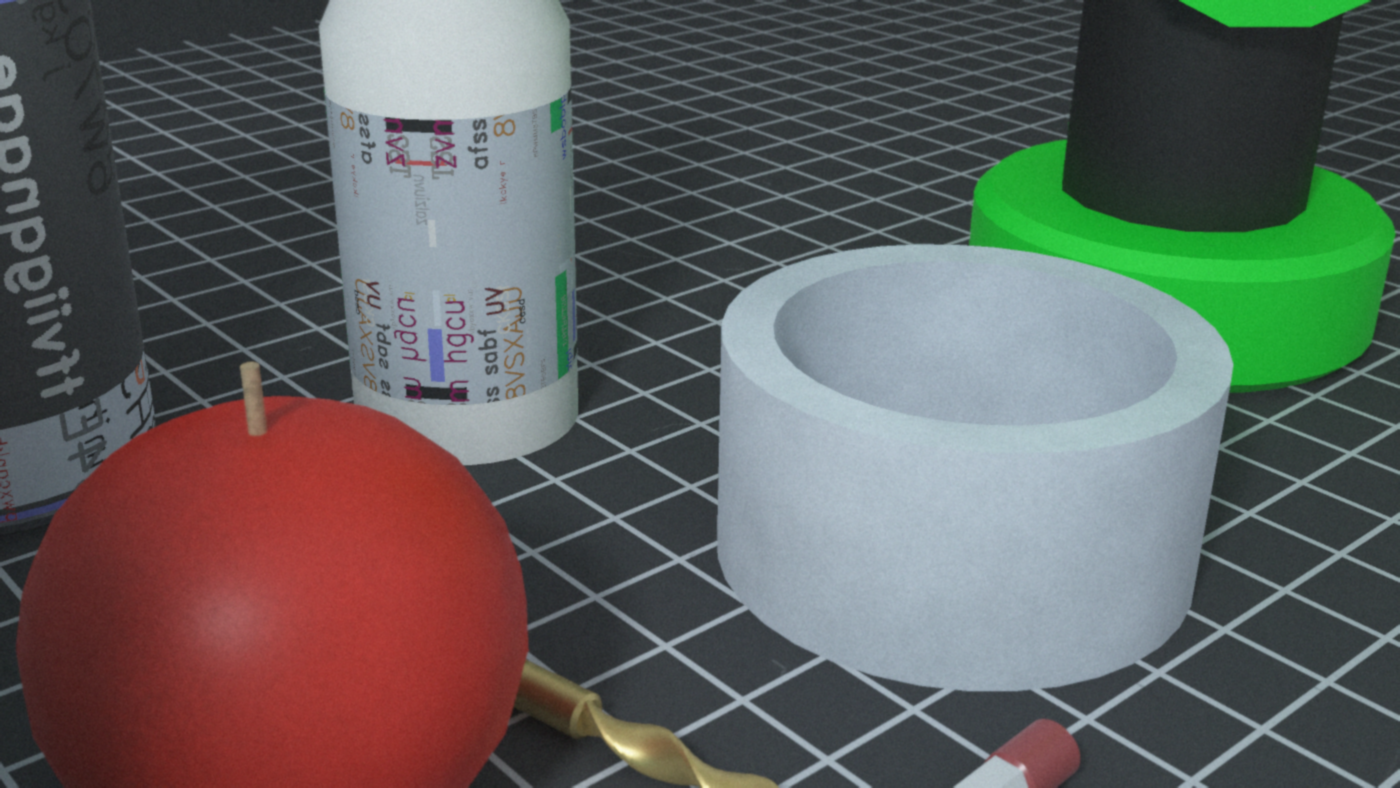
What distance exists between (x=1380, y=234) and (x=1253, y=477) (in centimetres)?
8.6

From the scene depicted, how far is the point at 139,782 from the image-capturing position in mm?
207

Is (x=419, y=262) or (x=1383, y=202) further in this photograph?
(x=1383, y=202)

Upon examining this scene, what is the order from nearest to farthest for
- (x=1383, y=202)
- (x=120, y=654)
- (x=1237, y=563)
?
(x=120, y=654), (x=1237, y=563), (x=1383, y=202)

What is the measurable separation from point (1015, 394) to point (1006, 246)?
0.07 m

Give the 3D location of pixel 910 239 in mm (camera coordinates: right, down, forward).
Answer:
(64, -47, 486)

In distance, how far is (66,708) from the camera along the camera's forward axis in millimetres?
210

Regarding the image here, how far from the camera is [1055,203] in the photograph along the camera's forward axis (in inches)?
16.23

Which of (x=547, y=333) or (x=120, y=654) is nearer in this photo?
(x=120, y=654)

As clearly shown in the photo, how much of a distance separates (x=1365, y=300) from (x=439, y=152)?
230 millimetres

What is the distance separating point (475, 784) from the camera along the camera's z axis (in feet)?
0.85

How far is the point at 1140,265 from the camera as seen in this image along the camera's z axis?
14.99 inches

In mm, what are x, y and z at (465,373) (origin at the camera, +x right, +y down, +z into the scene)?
(-51, -4, 345)

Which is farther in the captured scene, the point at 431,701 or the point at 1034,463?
the point at 1034,463

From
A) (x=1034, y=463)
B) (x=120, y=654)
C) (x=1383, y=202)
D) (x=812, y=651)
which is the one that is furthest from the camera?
(x=1383, y=202)

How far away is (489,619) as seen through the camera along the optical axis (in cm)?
22.4

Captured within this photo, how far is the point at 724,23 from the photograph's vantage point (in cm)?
73.7

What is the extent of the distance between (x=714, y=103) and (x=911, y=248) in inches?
11.28

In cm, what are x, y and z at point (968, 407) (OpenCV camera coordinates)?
(5.9, 0.3, 35.3)

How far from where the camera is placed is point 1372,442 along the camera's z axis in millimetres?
370

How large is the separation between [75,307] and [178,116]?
0.30m

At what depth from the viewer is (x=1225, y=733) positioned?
273 millimetres

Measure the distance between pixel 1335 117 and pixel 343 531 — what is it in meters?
0.51
